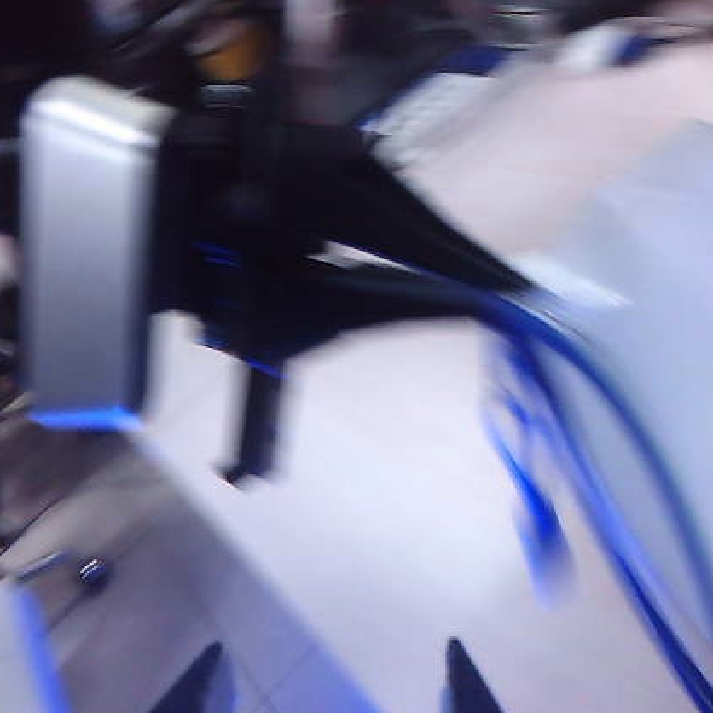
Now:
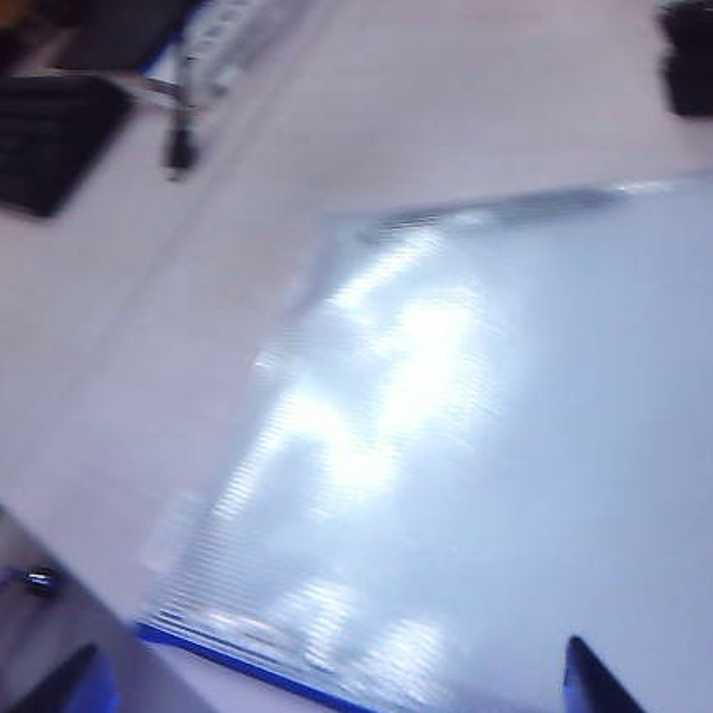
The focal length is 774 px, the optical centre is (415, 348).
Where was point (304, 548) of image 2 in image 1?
[419, 522]
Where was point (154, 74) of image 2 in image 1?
hidden
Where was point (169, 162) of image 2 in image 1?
hidden
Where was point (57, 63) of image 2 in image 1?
hidden
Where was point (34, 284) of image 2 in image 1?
hidden
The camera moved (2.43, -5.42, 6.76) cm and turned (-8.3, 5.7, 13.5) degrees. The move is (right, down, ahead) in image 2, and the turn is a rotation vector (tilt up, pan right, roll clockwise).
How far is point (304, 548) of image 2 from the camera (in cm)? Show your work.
In image 1: (419, 522)
Lens distortion: small
Corrected for the turn = (419, 522) rotated by (8.3, -5.7, -13.5) degrees = (370, 412)
Parallax in y = 412 − 548 = -136 px
Pixels from centre = 412 − 348 = 64 px
Depth = (focal length × move down − pixels from centre × move ahead) / parallax = (774 × (-5.42) − 64 × 6.76) / (-136) = (-4195.08 − 432.64) / (-136) = -4627.72 / (-136) = 34.0 cm
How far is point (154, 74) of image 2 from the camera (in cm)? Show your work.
In image 1: hidden, so can't triangulate
Estimated depth ≈ 65.8 cm
